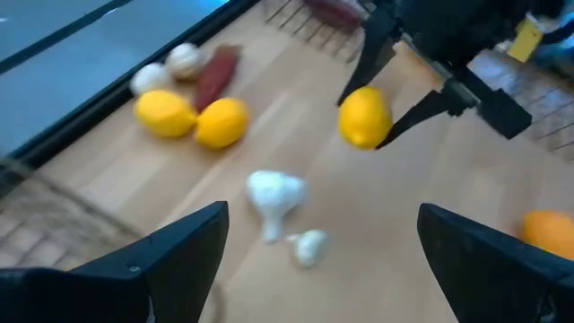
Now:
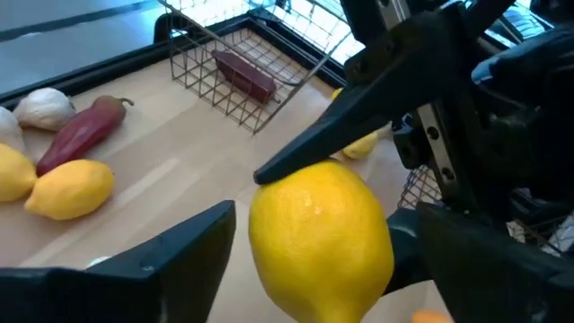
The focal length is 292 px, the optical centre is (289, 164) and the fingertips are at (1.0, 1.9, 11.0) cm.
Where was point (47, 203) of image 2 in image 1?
[211, 134]
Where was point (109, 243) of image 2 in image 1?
[254, 163]
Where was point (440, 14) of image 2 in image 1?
out of view
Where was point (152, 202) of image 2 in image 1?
[277, 128]
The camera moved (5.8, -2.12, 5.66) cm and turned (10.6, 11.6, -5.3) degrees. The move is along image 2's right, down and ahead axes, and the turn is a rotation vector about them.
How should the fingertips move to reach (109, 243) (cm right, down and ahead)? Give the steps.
Match in image 1: (254, 163)
Lens distortion: small
Corrected for the turn = (254, 163) rotated by (-10.6, -11.6, 5.3) degrees = (188, 213)
Disparity in x = 188 - 109 = 79 px
Pixels from centre = 188 - 289 = -101 px
Depth = (focal length · move right - pixels from centre · move ahead) / disparity = (292 · 5.8 - (-101) · 5.66) / 79 = (1693.6 - (-571.66)) / 79 = 2265.26 / 79 = 28.7 cm
Right of the camera ≈ -18.0 cm
Down from the camera ≈ 7.9 cm
From the fingertips = (right, down, depth) - fingertips = (-18.0, 7.9, 28.7) - (1.0, 1.9, 11.0) = (-19.0, 6.0, 17.7) cm
Between the fingers? no
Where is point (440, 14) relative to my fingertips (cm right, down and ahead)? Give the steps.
Match in image 1: out of view, so can't triangulate
Depth ≈ 9.6 cm
Right of the camera = (x - centre x) · depth / focal length = (440 - 289) · 9.6 / 292 = 5.0 cm
Down from the camera = (y - centre y) · depth / focal length = (14 - 164) · 9.6 / 292 = -4.9 cm
From the fingertips = (right, down, depth) - fingertips = (5.0, -4.9, 9.6) - (1.0, 1.9, 11.0) = (4.0, -6.8, -1.4) cm
Between the fingers? no
